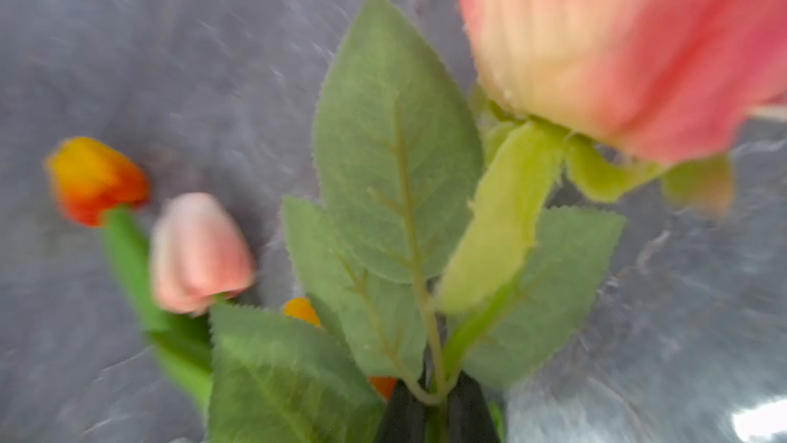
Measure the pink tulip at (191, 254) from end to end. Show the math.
Physical size ~ 4.0 cm
Endpoints: (164, 209), (214, 294)
Apparent size = sqrt((214 - 164)**2 + (294 - 209)**2) = 99 px
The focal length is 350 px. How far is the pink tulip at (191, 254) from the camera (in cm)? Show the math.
Distance from the camera = focal length * physical size / apparent size = 350 * 4.0 / 99 = 14.1 cm
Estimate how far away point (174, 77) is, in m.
0.180
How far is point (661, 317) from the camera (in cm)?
10.2
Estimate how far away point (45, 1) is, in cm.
22.8
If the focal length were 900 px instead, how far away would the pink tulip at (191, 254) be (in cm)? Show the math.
Distance from the camera = focal length * physical size / apparent size = 900 * 4.0 / 99 = 36.4 cm
